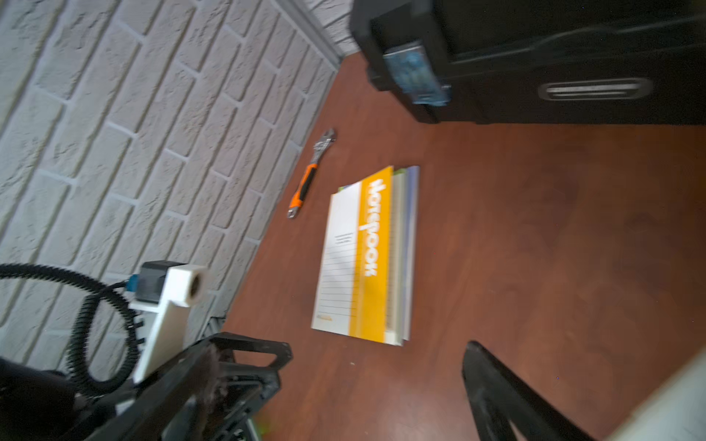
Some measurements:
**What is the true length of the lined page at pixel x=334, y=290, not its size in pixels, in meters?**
0.214 m.

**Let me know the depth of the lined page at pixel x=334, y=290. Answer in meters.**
0.368 m.

